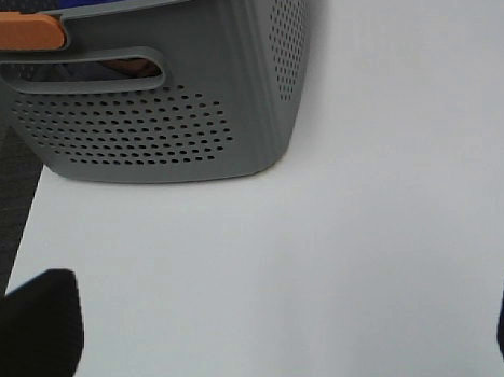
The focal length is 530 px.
<question>In comparison with the grey perforated basket seen at (164, 124), is the orange strip seen at (1, 32) positioned left or right in the photo? Answer in JSON.</question>
<answer>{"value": "left"}</answer>
<question>Does a forward move of 60 centimeters take the gripper's fingertips past the orange strip seen at (1, 32)? Answer in JSON.</question>
<answer>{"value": true}</answer>
<question>In the image, going from the orange strip seen at (1, 32) to the grey perforated basket seen at (164, 124), is the direction up or down? Answer in JSON.</question>
<answer>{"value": "down"}</answer>
